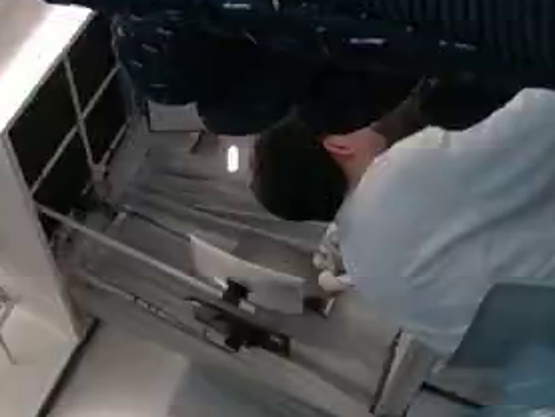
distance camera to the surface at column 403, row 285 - 110.2 cm.
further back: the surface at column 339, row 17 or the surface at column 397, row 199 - The surface at column 397, row 199.
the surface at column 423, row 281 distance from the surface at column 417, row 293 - 2.7 cm.
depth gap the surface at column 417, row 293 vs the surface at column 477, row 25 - 102.7 cm.
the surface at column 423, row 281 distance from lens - 108.7 cm.
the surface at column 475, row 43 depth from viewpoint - 8.0 cm.
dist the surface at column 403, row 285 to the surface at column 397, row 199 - 14.8 cm.
